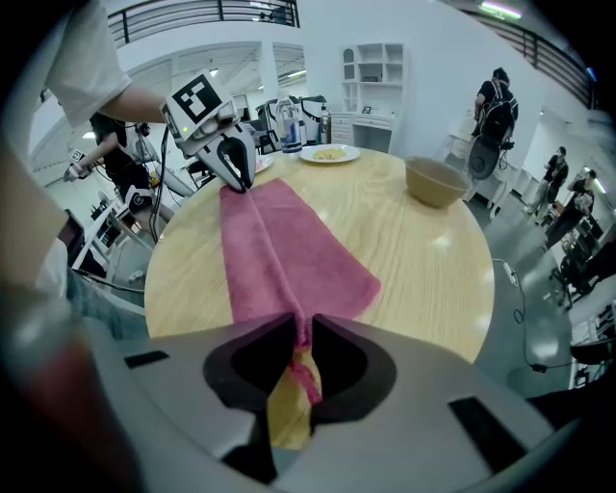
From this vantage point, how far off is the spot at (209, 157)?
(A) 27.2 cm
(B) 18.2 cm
(B)

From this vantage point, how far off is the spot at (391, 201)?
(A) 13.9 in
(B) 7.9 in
(B)

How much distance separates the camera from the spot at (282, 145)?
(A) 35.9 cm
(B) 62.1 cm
(A)

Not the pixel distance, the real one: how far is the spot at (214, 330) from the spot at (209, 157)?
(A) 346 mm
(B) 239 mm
(B)

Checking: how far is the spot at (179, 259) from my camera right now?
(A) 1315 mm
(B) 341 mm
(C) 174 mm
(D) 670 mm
(C)

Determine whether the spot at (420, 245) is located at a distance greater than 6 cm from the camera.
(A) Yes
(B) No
(A)

